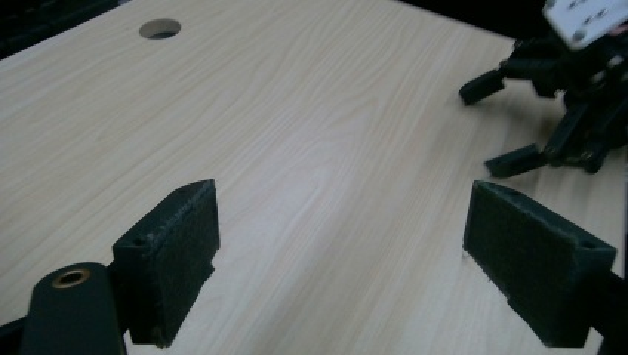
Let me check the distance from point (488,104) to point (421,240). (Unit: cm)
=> 19.1 centimetres
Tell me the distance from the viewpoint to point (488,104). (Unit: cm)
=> 34.2 centimetres
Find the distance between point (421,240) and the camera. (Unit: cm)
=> 24.4 centimetres
